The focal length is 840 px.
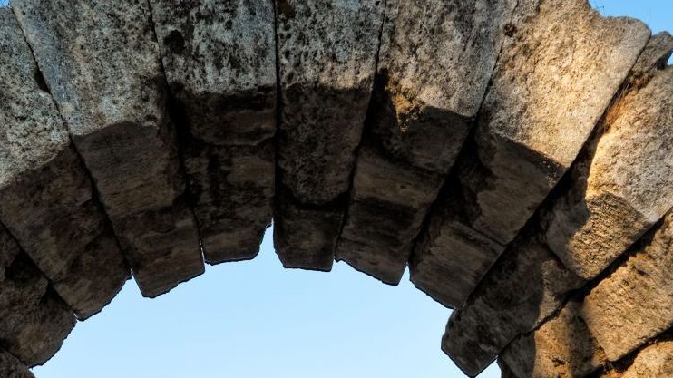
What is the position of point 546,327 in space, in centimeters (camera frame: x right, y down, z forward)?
(110, 73, 445)

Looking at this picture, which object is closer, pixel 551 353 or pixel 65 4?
pixel 65 4

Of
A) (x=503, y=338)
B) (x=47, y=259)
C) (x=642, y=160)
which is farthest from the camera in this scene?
(x=503, y=338)

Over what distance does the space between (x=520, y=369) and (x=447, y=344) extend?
0.69 m

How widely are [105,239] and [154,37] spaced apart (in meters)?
1.28

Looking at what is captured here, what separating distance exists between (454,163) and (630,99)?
85 centimetres

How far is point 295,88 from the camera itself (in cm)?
373

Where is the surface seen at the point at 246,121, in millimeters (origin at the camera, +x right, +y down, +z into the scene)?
(-417, -309, 3894)

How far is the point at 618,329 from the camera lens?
390cm

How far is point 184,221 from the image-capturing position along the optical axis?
458 cm

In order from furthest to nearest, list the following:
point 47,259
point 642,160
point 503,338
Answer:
point 503,338 → point 47,259 → point 642,160

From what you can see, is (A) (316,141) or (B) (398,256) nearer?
(A) (316,141)

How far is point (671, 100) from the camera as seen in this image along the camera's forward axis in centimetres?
350

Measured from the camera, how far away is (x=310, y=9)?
3.74 meters

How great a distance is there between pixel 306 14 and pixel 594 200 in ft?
4.84

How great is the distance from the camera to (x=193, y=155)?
413 cm

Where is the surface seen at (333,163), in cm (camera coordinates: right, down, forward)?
(-2, -13, 422)

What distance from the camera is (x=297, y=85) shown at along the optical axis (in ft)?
12.2

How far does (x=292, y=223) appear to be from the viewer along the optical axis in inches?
190

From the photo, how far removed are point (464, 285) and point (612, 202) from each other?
145 centimetres

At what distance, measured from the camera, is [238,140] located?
4019 mm

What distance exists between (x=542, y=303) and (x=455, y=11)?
1.60 m

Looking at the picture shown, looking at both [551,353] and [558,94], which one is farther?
[551,353]
